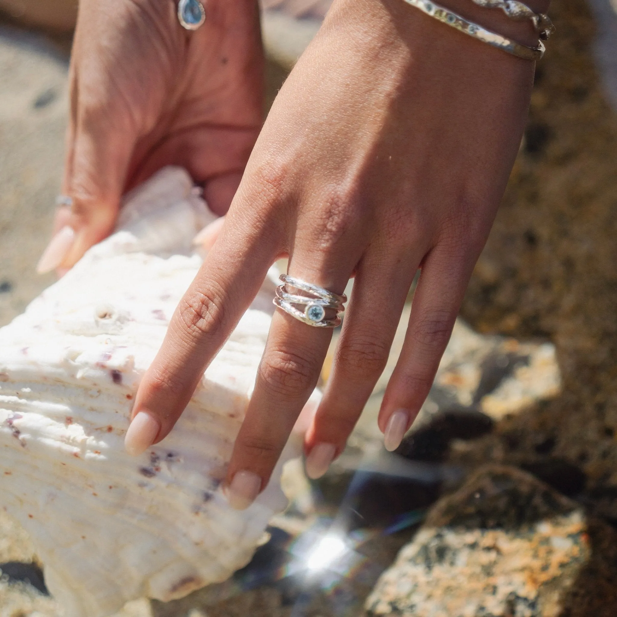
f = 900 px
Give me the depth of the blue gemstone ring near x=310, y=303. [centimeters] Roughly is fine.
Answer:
27 centimeters
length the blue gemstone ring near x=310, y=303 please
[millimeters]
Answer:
21 millimeters
